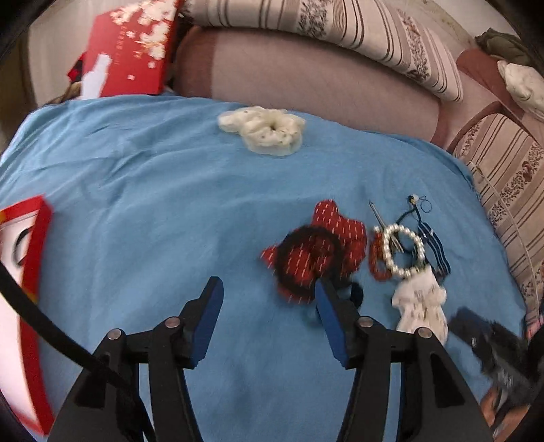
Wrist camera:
<question>Which lies at the greater depth: pixel (x=323, y=340) or pixel (x=273, y=49)?</question>
<answer>Pixel (x=273, y=49).</answer>
<question>How far off is pixel (x=321, y=400) from whoever took this picture, in millimeters?</question>
<answer>Roughly 117 mm.</answer>
<question>Checking: how far is pixel (x=364, y=369) from my camera right now, in millimeters?</question>
<answer>Roughly 48 mm.</answer>
<question>Pixel (x=212, y=186) is how far from the camera, in millimeters?</question>
<answer>Roughly 212 mm.</answer>
<question>I need to know: is pixel (x=243, y=136) nearer the camera than pixel (x=261, y=298) is? Answer yes or no.</question>
<answer>No.</answer>
